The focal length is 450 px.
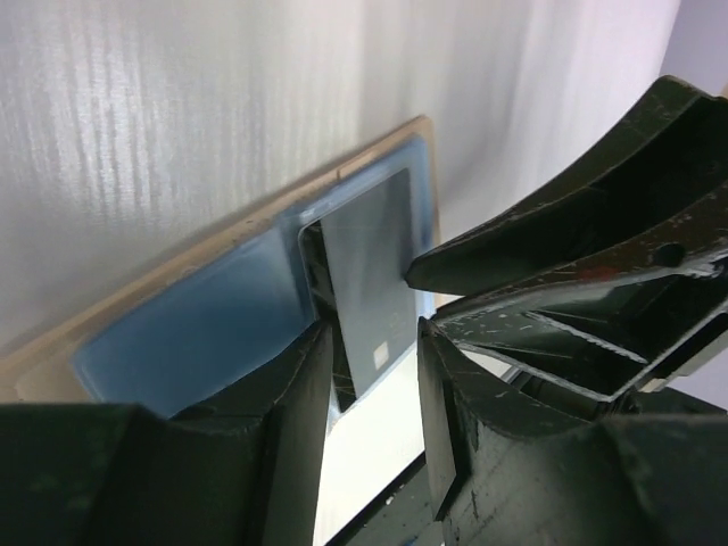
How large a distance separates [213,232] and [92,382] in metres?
0.045

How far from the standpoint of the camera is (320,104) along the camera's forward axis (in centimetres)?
13.3

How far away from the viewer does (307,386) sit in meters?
0.089

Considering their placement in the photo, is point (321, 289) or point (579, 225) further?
point (579, 225)

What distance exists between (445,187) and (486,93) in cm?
4.9

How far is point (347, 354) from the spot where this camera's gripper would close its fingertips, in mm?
26

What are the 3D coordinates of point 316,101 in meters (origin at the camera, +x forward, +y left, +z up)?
(0.132, 0.016, 0.051)

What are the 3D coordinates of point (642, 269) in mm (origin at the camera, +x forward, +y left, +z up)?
(135, -84, 1)

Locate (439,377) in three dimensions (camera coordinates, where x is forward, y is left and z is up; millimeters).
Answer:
(97, -15, -22)

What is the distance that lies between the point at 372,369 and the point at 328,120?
0.102 metres

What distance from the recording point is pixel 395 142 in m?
0.166

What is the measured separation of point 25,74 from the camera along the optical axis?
0.259 ft

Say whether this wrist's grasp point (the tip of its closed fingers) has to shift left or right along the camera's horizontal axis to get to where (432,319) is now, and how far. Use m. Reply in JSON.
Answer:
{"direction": "right", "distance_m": 0.021}

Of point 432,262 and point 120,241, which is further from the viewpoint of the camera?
point 432,262

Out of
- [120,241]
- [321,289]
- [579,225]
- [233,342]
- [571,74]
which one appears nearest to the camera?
[120,241]

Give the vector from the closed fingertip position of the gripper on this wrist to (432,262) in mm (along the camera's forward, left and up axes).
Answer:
(26, -24, 24)

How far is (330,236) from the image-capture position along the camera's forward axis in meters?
0.145

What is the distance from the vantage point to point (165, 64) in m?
0.096

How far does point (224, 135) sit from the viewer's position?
0.369 ft

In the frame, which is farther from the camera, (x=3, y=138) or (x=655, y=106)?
(x=655, y=106)

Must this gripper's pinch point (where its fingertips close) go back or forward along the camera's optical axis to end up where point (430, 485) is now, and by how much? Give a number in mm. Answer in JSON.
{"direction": "back", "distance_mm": 51}

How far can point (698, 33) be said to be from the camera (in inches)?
20.27

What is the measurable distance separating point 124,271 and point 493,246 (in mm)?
128

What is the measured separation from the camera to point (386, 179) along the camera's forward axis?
16.3 centimetres

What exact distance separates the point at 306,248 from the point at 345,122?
0.141 feet

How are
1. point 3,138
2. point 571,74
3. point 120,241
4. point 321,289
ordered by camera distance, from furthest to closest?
point 571,74 → point 321,289 → point 120,241 → point 3,138
